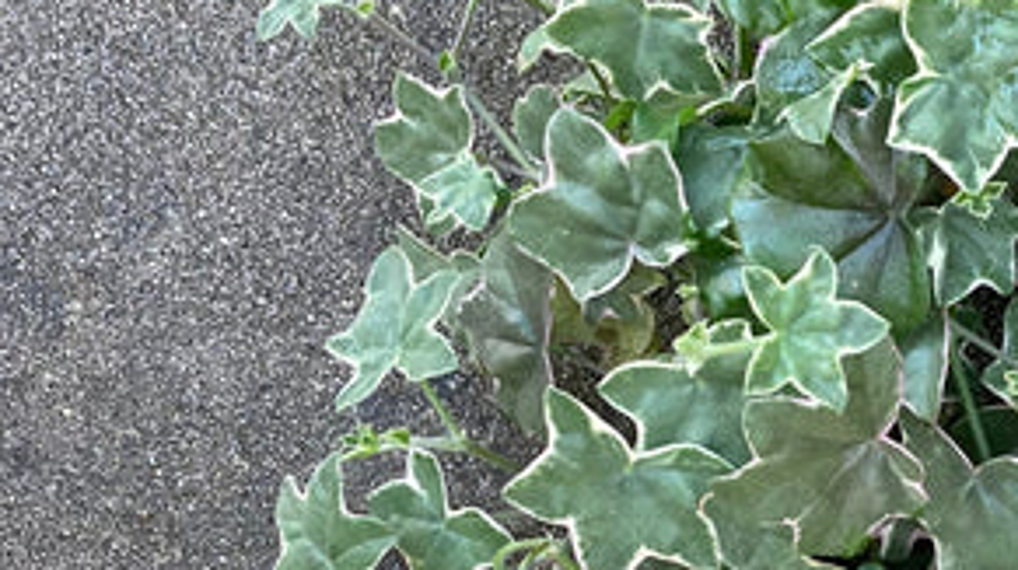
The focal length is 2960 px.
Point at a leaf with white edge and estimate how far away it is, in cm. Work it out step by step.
Position in the image: (620, 494)
Endpoints: (540, 456), (718, 550)
Size in the image = √((718 − 540)² + (550 − 456)²) = 201 px
True size ≈ 4.7 cm
Distance = focal length × true size ÷ size in the image = 2960 × 4.7 ÷ 201 = 69.2 cm
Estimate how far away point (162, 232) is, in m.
0.888
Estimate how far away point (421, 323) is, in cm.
71.3
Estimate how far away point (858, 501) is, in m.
0.674
